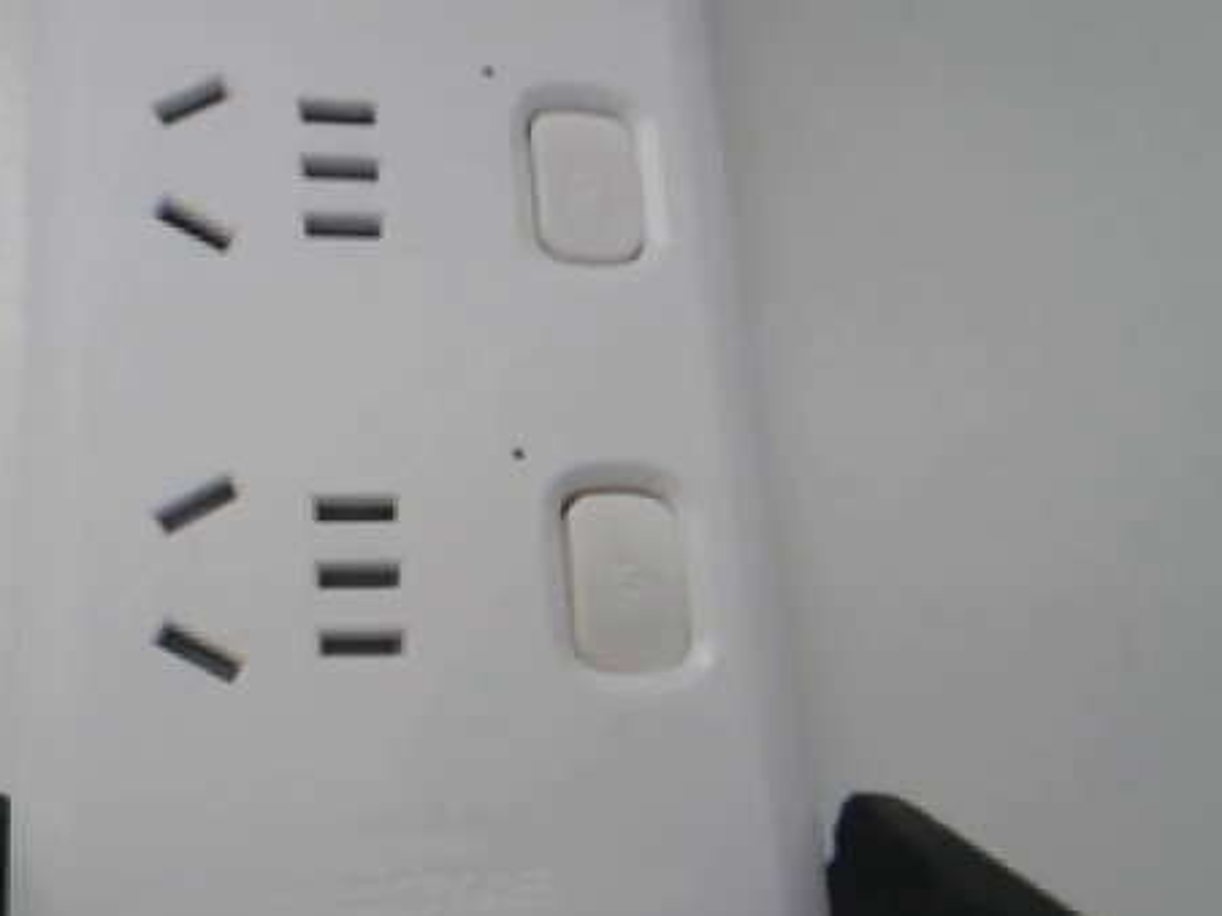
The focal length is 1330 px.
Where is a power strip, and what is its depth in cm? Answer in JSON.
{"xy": [418, 841], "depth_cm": 11.4}
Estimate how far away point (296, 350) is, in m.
0.127
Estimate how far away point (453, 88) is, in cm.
13.9
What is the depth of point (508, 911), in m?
0.113
